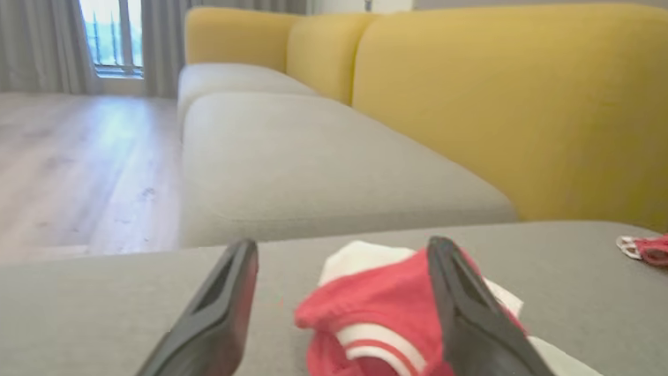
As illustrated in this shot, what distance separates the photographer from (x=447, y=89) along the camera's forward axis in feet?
3.486

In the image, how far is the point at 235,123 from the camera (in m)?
1.042

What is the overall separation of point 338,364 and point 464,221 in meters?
0.519

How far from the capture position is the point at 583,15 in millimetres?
744

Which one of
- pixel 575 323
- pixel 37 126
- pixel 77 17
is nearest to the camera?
pixel 575 323

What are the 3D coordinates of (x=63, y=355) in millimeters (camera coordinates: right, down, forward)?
(-169, 104, 261)

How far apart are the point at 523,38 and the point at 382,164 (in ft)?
1.220

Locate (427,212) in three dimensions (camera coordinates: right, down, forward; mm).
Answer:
(148, 39, 678)

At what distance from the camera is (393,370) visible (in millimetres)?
181

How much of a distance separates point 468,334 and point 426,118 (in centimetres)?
111.6

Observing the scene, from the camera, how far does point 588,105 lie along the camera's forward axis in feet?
2.276

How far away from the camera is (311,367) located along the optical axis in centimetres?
24.6

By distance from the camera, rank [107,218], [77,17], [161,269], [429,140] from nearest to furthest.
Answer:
[161,269]
[429,140]
[107,218]
[77,17]

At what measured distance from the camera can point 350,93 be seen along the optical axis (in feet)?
5.764

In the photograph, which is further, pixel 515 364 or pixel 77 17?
pixel 77 17

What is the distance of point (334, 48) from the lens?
1.855m

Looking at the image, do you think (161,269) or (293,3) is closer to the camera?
(161,269)

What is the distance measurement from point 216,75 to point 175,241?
3.203 ft

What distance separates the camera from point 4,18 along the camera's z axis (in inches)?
120.58

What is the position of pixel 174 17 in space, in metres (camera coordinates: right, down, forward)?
(-1.220, -1.305, 3.376)

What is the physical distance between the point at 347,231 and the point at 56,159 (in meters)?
1.720

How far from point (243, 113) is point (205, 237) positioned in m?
0.597

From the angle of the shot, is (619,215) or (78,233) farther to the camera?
(78,233)
